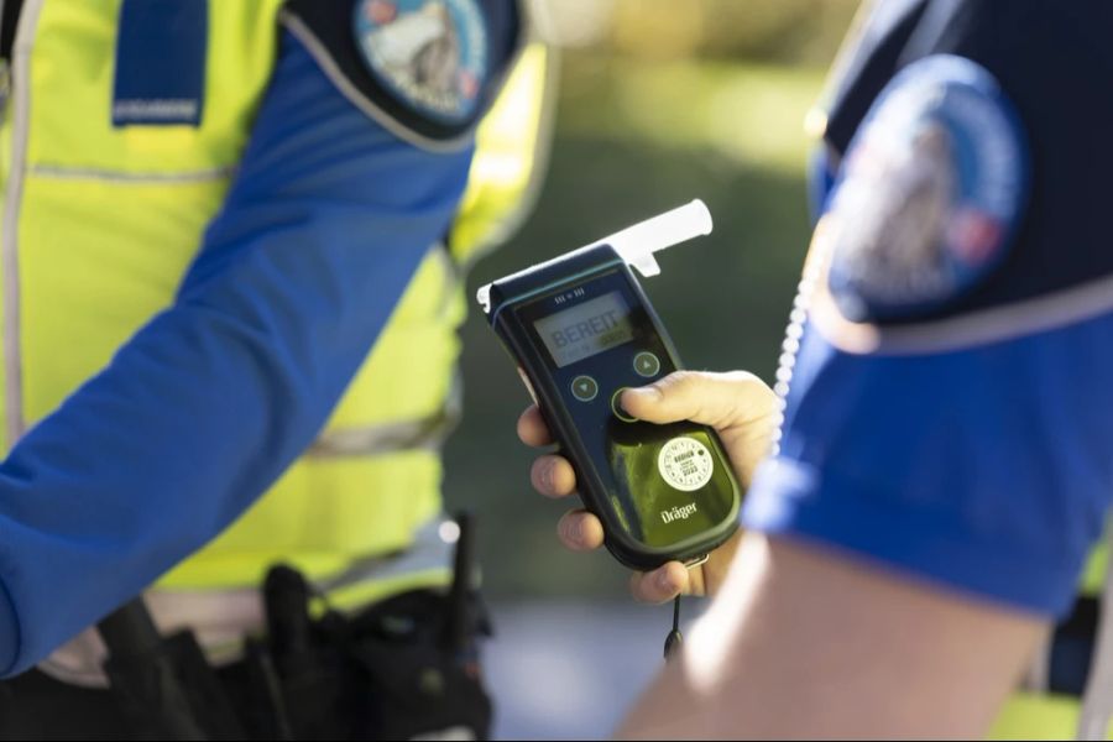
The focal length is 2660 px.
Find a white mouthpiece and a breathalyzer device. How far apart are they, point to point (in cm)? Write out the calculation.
White mouthpiece: pixel (641, 241), depth ≈ 113.9 cm
Breathalyzer device: pixel (589, 379), depth ≈ 109.8 cm
Offset in the image plane ≈ 6.3 cm
Depth offset = 113.9 − 109.8 = 4.1 cm
Total distance = √(offset in the image plane² + depth offset²) = √(6.3² + 4.1²) = 7.5 cm
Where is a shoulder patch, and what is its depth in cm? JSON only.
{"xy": [925, 192], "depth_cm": 82.4}
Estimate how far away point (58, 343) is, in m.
1.326
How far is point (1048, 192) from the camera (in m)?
0.820
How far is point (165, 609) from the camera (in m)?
1.339
